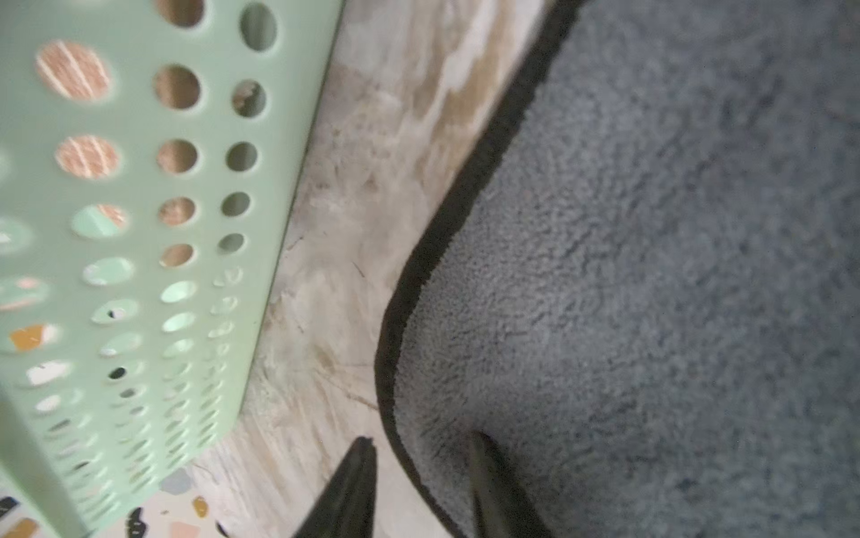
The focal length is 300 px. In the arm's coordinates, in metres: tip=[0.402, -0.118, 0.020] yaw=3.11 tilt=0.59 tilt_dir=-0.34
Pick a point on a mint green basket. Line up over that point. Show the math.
Mint green basket: at (159, 101)
Going straight down, the gripper lands at: (432, 436)
Offset right in the image ≈ -0.034 m
Offset up in the image ≈ 0.089 m
Image right, in the arm's axes = (cos(yaw), sin(yaw)) = (cos(3.11), sin(3.11)) = (-1.000, 0.032)
Image up, in the arm's axes = (-sin(yaw), cos(yaw)) = (-0.032, -1.000)
Move = offset right × image right + offset up × image up = -0.034 × (-1.000, 0.032) + 0.089 × (-0.032, -1.000) = (0.031, -0.090) m
Goal = tip + move = (0.402, -0.118) + (0.031, -0.090) = (0.433, -0.208) m
Length of the move = √(0.031² + (-0.090)²) = 0.095 m
Lined up before the move (within 0.02 m)? 0.095 ≥ 0.02, so no
